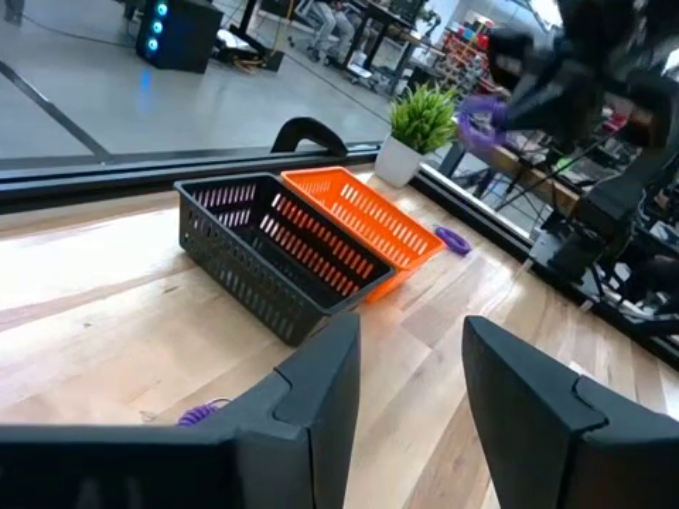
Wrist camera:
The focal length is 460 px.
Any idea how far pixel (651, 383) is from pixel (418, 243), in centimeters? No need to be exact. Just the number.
37

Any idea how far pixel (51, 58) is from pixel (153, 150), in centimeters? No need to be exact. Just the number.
93

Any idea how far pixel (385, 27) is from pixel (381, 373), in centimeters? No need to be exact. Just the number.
412

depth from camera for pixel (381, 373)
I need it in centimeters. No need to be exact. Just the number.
36

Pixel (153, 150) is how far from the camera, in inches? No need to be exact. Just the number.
87

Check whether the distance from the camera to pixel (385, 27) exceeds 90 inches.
Yes

